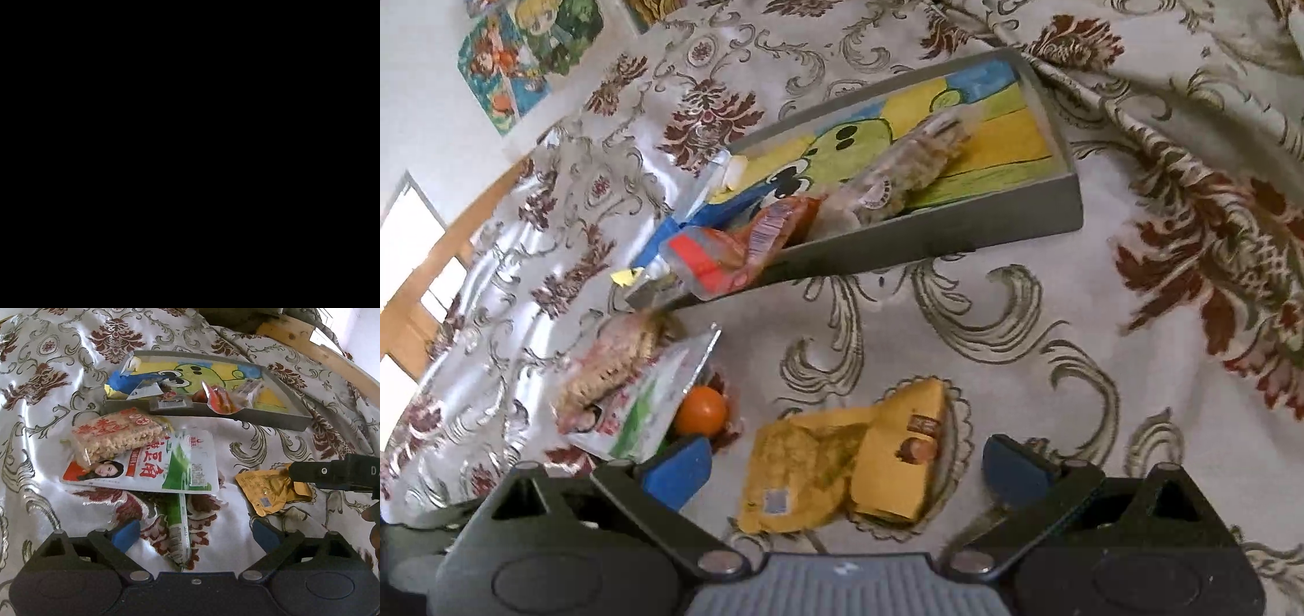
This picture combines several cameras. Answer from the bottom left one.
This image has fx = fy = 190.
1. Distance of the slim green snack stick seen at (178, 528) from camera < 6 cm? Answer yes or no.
no
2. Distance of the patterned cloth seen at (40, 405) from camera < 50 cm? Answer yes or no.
yes
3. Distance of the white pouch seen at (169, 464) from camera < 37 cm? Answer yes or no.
yes
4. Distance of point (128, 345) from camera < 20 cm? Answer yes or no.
no
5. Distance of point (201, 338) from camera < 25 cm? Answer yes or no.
no
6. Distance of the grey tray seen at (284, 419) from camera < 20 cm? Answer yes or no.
no
